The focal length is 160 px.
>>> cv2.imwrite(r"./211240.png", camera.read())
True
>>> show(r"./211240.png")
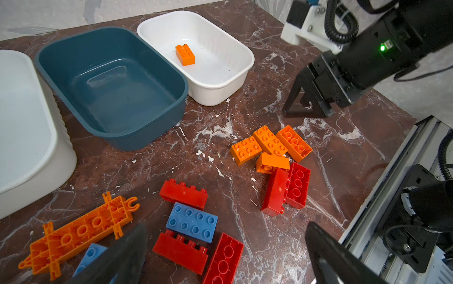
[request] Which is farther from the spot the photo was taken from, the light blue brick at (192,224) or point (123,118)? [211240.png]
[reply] point (123,118)
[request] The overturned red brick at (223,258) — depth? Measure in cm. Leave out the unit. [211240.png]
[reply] 20.1
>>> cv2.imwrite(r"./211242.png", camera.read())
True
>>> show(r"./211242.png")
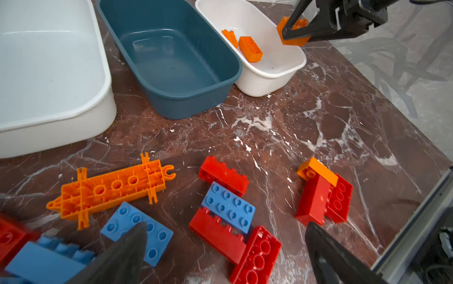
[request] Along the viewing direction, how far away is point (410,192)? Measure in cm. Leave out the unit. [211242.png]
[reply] 31.6
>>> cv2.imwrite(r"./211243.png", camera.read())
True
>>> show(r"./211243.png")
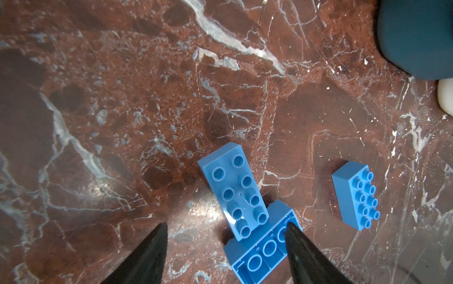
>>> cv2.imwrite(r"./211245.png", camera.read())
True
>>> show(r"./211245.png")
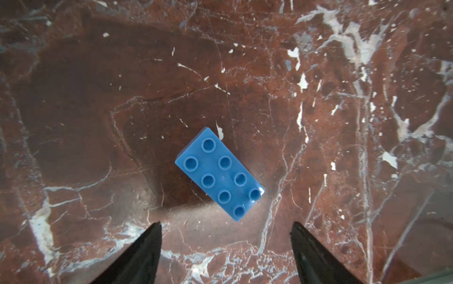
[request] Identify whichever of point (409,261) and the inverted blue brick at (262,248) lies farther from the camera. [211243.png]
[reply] point (409,261)
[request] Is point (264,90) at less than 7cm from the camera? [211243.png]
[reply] No
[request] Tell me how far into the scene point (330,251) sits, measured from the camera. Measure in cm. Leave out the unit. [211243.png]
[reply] 19.1
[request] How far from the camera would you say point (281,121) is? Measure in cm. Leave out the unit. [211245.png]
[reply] 13.9
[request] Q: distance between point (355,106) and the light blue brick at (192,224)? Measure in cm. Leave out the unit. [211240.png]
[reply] 47.1
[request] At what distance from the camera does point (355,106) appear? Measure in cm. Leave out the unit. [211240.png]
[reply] 41.1
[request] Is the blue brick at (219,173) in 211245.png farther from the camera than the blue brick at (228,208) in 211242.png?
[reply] No
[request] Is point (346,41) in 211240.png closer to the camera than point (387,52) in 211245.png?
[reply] No
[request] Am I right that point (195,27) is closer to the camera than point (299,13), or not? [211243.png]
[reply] Yes
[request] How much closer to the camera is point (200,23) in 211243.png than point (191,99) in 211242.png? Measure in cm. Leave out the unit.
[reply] 10.5
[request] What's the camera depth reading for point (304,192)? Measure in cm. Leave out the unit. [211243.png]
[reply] 16.7
